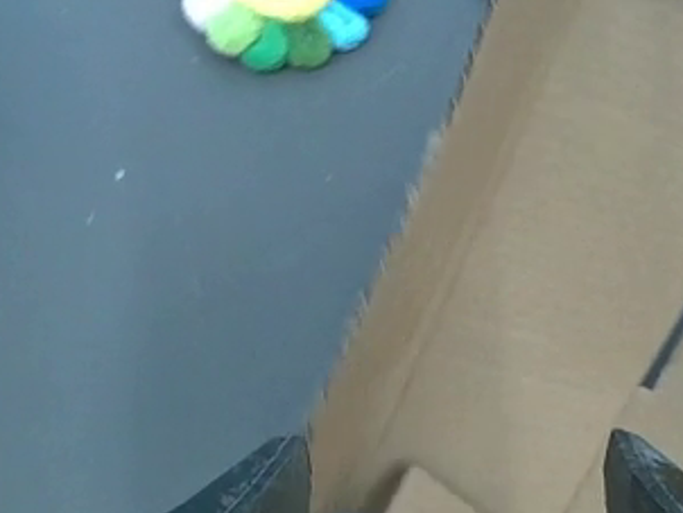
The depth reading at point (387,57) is 32.5 cm.
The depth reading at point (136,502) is 25.0 cm.
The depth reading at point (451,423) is 23.0 cm.
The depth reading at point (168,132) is 30.8 cm.
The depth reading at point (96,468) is 25.5 cm.
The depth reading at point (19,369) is 26.8 cm.
